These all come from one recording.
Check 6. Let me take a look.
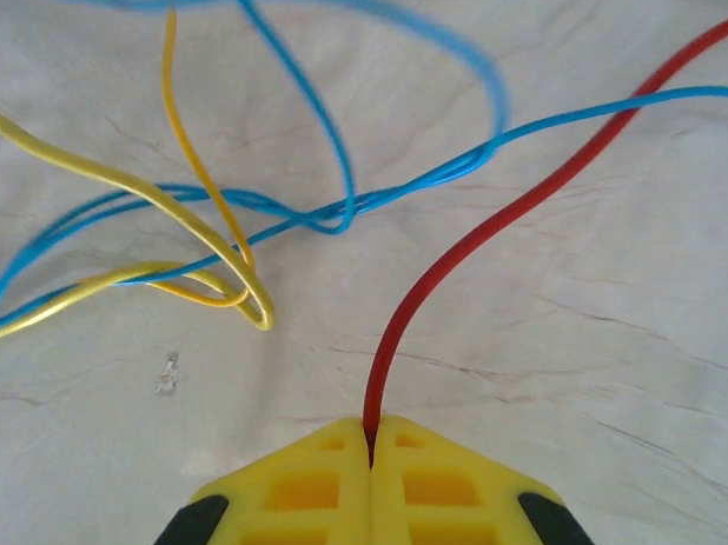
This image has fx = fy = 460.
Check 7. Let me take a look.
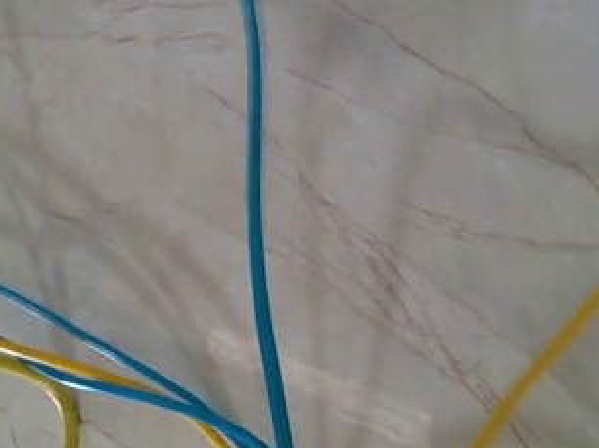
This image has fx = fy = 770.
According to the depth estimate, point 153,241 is 0.134 meters from the camera.
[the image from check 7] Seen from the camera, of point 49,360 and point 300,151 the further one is point 49,360.
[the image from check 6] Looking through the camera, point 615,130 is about 0.106 meters away.
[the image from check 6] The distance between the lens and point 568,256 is 0.107 meters.
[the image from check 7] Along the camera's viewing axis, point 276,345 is 0.124 meters out.
